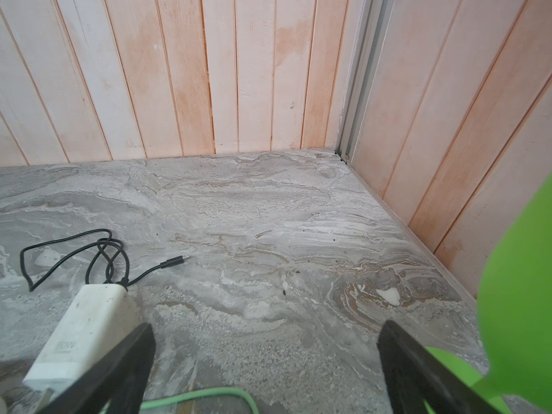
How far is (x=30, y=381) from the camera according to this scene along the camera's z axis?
0.399 feet

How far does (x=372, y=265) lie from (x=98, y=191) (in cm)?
38.9

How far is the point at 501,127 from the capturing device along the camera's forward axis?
26.0 centimetres

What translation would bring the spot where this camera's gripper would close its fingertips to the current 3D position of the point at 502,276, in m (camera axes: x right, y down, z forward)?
(0.112, -0.018, 0.020)

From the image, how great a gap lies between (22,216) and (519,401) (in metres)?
0.530

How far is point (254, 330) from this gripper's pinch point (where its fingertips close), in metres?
0.118

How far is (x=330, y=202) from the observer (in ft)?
1.135

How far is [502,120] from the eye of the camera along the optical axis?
0.846 feet

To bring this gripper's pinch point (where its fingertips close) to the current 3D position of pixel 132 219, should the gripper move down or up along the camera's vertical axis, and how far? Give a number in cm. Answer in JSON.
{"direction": "up", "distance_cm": 3.3}

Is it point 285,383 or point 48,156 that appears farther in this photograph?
point 48,156

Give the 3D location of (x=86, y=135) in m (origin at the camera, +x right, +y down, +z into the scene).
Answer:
(-0.355, -0.125, 0.410)

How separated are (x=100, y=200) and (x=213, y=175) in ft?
0.540

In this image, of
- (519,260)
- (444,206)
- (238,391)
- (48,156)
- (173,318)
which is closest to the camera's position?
(519,260)

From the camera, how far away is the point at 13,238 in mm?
256

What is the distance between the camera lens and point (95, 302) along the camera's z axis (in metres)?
0.151

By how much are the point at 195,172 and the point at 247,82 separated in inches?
7.28

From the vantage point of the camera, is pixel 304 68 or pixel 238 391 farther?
pixel 304 68

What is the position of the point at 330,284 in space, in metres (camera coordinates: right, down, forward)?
(0.054, 0.074, 0.240)

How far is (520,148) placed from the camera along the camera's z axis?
247 mm

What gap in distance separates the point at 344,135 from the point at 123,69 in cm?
42.5

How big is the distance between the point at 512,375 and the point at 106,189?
0.444m

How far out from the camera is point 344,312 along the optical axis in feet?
0.719

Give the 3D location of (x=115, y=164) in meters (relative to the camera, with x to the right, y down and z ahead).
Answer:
(-0.287, -0.072, 0.395)

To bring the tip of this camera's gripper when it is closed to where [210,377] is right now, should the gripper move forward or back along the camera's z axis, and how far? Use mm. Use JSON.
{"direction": "forward", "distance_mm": 77}

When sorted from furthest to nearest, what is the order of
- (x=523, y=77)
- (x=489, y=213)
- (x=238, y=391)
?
1. (x=489, y=213)
2. (x=523, y=77)
3. (x=238, y=391)

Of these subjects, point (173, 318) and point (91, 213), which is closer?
point (173, 318)

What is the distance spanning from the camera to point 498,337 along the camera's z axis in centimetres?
12.0
